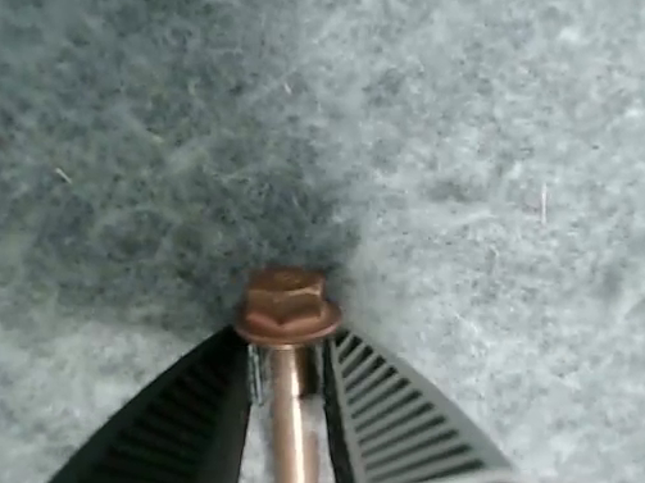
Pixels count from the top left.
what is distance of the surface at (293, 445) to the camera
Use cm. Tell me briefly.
The depth is 11.4 cm.
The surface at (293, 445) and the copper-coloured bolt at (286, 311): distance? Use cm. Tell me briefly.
It's about 2.8 cm.
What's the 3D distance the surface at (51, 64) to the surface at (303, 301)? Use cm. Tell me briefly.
Approximately 6.3 cm.
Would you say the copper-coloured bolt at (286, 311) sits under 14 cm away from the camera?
yep
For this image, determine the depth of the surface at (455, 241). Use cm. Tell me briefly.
Depth: 12.3 cm.
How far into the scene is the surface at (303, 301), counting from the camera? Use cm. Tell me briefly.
Estimated at 10.9 cm.
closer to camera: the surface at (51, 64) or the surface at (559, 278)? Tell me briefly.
That would be the surface at (51, 64).
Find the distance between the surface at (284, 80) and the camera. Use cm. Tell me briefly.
It's 11.1 cm away.
